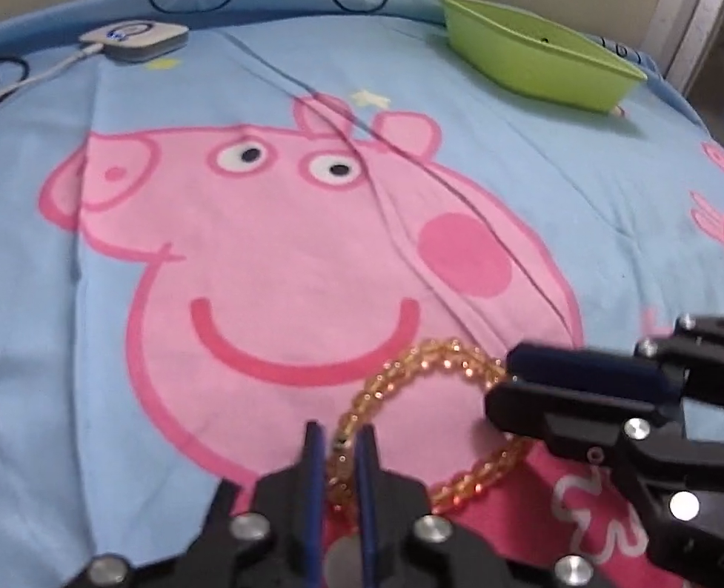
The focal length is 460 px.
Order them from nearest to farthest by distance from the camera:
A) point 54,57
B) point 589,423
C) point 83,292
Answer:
point 589,423, point 83,292, point 54,57

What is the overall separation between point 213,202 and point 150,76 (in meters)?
0.160

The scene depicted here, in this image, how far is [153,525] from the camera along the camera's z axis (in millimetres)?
98

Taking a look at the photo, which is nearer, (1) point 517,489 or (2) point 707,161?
(1) point 517,489

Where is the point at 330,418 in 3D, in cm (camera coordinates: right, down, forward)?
(-0.9, 3.6, 13.0)

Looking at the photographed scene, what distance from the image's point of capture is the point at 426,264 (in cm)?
18.0

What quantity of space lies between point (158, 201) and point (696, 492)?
21.0 centimetres

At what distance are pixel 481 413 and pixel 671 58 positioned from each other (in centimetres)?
81.5

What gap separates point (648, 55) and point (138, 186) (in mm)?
756

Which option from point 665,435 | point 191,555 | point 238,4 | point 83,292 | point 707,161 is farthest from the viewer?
point 707,161

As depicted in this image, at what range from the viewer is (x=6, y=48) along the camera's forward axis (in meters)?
0.277

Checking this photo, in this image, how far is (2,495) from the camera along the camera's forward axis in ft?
0.296

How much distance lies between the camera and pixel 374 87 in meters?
0.287

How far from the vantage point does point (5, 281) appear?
13.8 centimetres

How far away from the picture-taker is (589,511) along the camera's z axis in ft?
0.402

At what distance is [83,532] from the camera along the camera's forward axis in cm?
9.2

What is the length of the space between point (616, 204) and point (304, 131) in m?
0.190

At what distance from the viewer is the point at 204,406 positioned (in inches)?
4.90

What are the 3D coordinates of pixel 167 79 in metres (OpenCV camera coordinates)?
(-0.126, -0.147, 0.263)

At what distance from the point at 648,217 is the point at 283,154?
0.740 ft

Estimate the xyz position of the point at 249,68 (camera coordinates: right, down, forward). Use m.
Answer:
(-0.075, -0.159, 0.285)

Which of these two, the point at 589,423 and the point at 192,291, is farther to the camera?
the point at 192,291

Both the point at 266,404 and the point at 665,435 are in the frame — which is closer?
the point at 665,435
